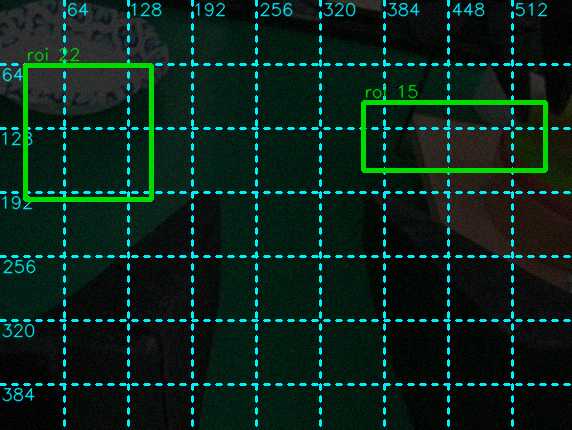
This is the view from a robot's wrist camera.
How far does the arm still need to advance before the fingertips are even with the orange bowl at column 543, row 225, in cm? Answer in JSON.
{"answer_cm": 23.6}
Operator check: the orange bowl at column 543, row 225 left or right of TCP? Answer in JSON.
{"answer": "right"}
